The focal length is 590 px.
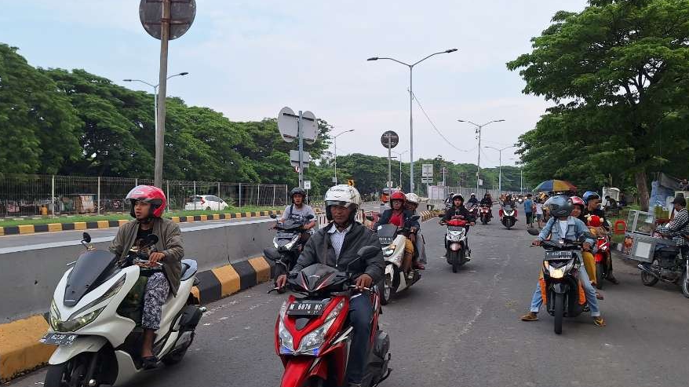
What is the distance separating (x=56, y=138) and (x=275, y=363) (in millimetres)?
28520

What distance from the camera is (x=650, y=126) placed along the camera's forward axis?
15179 millimetres

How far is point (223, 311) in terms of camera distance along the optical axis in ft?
24.5

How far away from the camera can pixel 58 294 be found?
384 cm

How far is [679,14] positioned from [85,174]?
110ft

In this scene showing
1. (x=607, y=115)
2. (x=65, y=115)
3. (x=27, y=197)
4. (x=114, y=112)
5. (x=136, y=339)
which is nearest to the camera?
(x=136, y=339)

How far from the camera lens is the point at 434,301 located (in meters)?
8.38

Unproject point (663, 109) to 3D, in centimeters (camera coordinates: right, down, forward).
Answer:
(744, -196, 1401)

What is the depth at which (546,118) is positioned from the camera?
1677cm

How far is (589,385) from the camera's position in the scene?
185 inches

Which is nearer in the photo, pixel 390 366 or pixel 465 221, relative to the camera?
pixel 390 366

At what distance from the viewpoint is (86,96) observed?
3564 cm

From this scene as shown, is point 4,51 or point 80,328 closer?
point 80,328

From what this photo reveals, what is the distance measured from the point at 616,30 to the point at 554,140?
3972 millimetres

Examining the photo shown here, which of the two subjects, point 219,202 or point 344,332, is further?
point 219,202

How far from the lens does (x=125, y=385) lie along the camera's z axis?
4.57 meters

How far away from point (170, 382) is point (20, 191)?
924 inches

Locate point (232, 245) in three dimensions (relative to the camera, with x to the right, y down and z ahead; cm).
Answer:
(-184, 85, 972)

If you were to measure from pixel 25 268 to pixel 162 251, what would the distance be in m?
1.49

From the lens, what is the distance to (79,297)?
148 inches

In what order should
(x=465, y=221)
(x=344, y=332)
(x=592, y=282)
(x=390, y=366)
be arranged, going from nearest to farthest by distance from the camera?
(x=344, y=332)
(x=390, y=366)
(x=592, y=282)
(x=465, y=221)

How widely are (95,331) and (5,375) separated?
1.44m

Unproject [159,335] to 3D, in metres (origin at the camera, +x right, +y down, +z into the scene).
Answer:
(-1.43, 1.10, 4.54)
